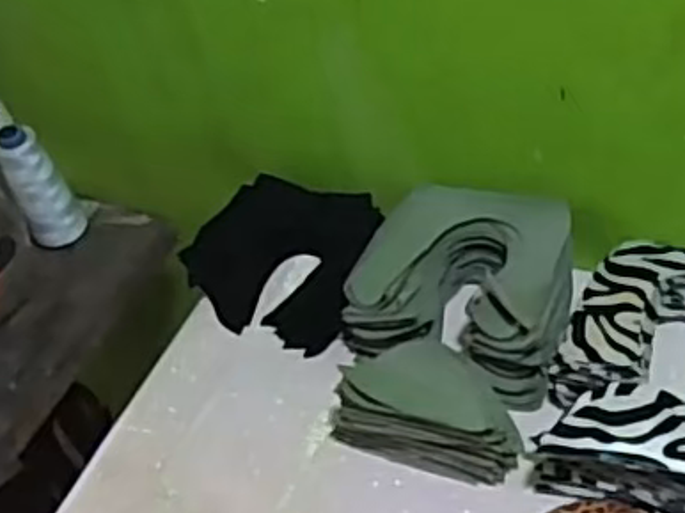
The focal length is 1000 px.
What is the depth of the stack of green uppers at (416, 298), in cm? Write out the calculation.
Edge pixels: (344, 296), (572, 296)
Real size ≈ 17.1 cm
Apparent size = 572 - 344 = 228 px
Depth = focal length · real size / apparent size = 1000 · 17.1 / 228 = 75.0 cm
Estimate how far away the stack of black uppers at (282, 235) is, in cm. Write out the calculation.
Edge pixels: (179, 253), (342, 315)
Real size ≈ 14.0 cm
Apparent size = √((342 - 179)² + (315 - 253)²) = 174 px
Depth = focal length · real size / apparent size = 1000 · 14.0 / 174 = 80.5 cm
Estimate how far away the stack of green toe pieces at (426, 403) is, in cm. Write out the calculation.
Edge pixels: (337, 386), (523, 445)
Real size ≈ 13.2 cm
Apparent size = √((523 - 337)² + (445 - 386)²) = 195 px
Depth = focal length · real size / apparent size = 1000 · 13.2 / 195 = 67.7 cm
